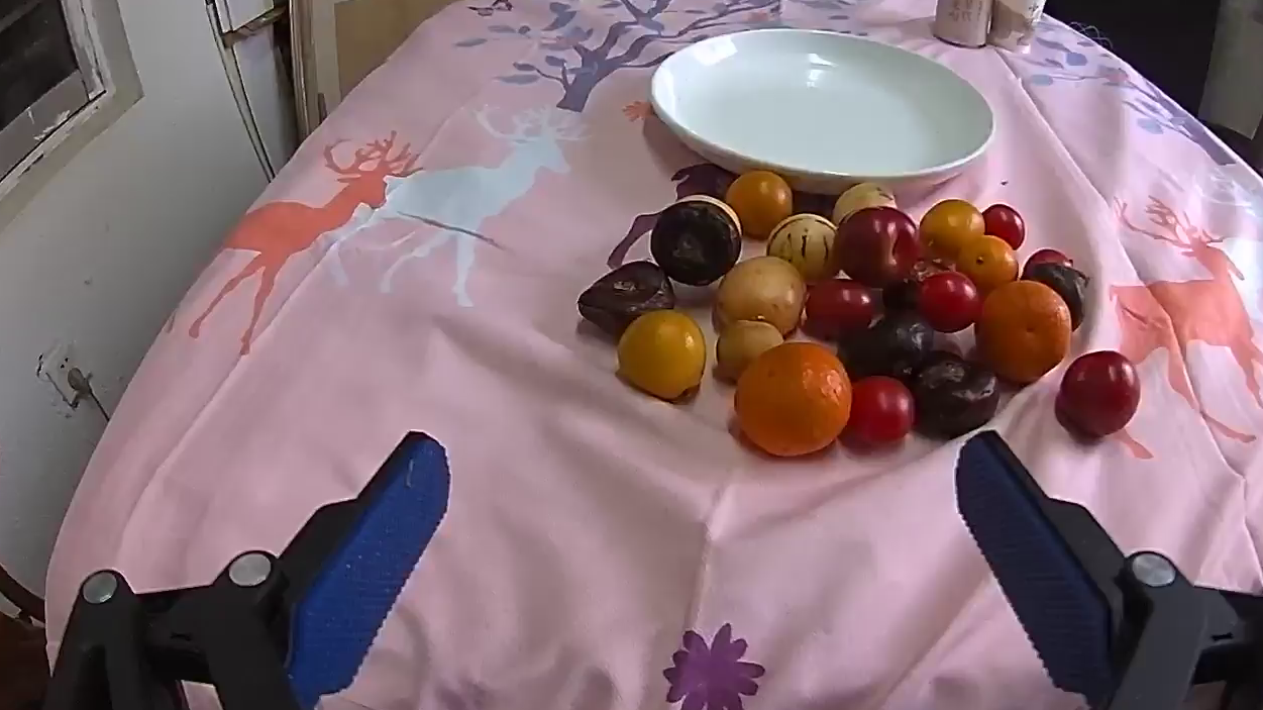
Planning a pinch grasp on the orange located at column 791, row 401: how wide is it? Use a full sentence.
The orange located at column 791, row 401 has a width of 4.5 cm.
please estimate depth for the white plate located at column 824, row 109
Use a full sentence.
The white plate located at column 824, row 109 appears at a camera distance of 47.7 cm.
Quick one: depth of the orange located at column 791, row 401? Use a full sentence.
The orange located at column 791, row 401 sits 22.7 cm from the camera.
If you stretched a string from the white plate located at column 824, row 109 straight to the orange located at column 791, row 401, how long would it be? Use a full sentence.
Between the white plate located at column 824, row 109 and the orange located at column 791, row 401, the distance is 31.2 cm.
